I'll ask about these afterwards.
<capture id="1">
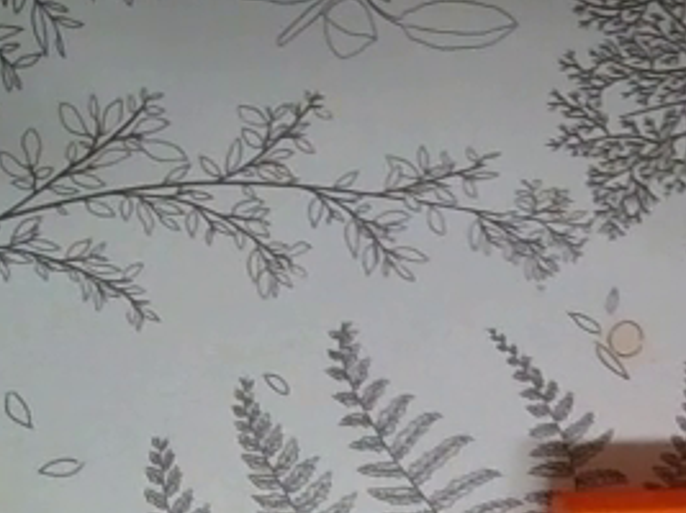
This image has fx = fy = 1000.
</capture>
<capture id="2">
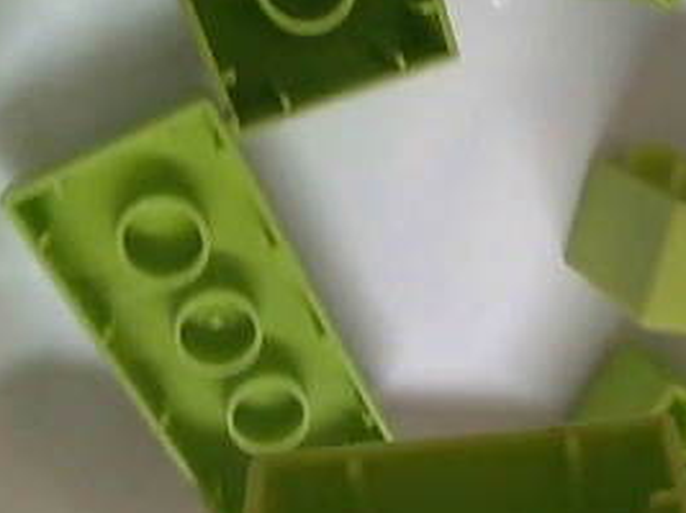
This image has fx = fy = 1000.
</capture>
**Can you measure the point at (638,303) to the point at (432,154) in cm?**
approximately 4.1cm

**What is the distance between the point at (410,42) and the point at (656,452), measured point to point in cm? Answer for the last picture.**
approximately 7.5cm

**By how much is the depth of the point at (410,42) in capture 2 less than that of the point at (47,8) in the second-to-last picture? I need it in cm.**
2.7cm

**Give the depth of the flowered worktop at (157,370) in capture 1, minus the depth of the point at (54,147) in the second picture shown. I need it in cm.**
2.3cm

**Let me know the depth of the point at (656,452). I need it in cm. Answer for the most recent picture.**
approximately 8.0cm

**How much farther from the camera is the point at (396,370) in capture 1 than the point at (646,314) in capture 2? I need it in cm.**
4.0cm

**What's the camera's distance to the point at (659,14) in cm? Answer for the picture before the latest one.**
approximately 18.2cm

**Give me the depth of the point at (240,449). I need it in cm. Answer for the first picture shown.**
approximately 18.1cm

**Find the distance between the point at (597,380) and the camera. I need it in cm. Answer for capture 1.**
approximately 19.2cm

